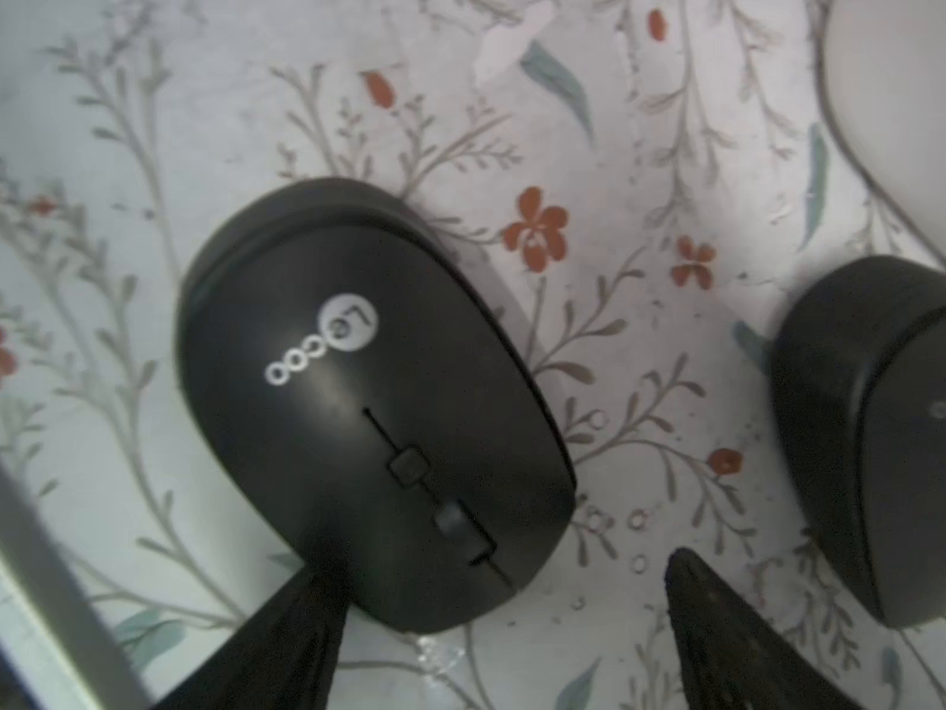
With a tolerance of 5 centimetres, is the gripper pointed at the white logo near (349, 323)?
No
